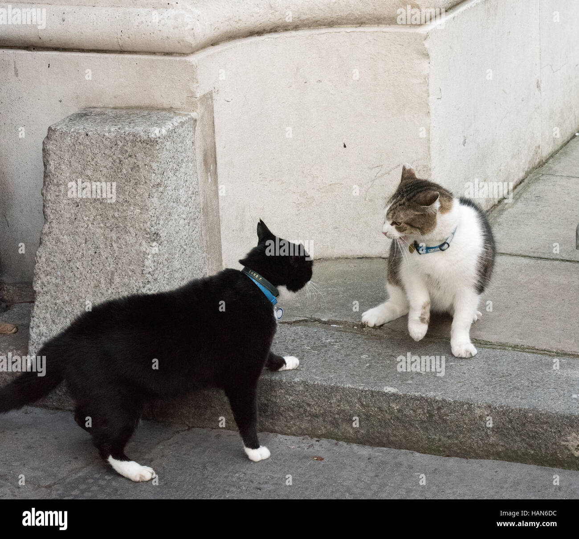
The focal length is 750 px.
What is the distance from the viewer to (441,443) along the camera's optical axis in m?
3.23

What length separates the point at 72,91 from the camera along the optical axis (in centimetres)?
380

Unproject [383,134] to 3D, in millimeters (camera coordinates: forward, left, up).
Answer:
(4418, -556, 795)

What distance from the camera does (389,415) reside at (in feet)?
10.8

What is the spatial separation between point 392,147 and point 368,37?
25.4 inches

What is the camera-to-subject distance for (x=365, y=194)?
457cm

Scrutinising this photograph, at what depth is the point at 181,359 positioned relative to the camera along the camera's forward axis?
3.08 m

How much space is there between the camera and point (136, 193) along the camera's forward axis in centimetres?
351

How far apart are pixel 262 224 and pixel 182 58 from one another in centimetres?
94

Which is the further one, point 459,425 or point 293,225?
point 293,225

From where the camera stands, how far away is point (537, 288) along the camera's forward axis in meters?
4.11

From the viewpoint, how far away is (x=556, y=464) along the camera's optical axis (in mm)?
3070

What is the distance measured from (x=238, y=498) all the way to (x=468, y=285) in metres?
1.43

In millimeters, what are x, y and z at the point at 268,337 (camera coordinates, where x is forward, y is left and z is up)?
(3201, 90, -290)

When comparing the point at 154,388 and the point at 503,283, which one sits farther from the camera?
the point at 503,283

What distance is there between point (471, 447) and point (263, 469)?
0.89 m

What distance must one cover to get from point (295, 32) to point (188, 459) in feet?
7.93

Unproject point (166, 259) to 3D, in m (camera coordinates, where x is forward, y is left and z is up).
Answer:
(3.64, 0.60, 0.05)

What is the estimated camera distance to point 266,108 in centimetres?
425

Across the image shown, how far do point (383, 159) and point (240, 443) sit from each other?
194 centimetres
